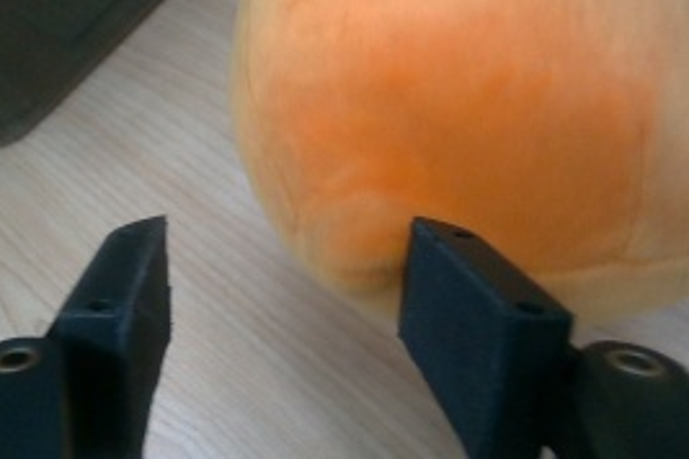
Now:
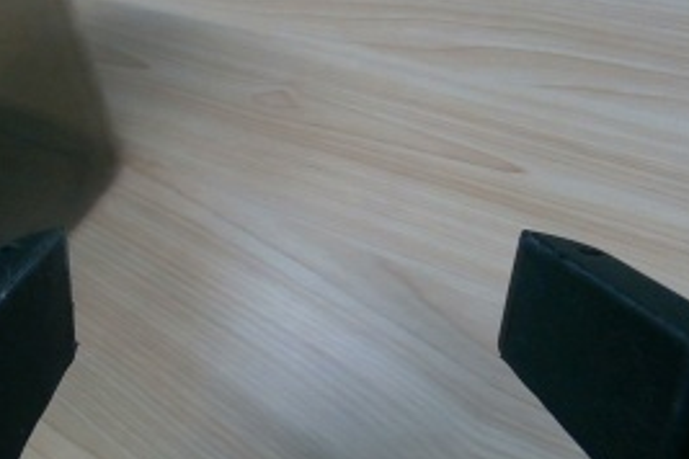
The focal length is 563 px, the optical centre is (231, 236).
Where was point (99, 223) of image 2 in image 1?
out of view
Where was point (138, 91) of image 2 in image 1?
out of view
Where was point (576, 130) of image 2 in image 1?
out of view
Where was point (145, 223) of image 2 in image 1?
out of view
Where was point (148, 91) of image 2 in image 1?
out of view
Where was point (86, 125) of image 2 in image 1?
out of view
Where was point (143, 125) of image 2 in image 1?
out of view
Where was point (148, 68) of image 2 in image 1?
out of view
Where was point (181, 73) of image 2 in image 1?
out of view
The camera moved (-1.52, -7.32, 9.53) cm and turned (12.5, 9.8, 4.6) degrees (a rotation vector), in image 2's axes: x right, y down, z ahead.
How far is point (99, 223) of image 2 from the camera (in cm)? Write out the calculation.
Same point in image 1: out of view, so can't triangulate
Depth by eye ≈ 22.0 cm
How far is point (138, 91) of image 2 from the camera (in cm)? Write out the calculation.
Same point in image 1: out of view, so can't triangulate
Depth by eye ≈ 26.7 cm
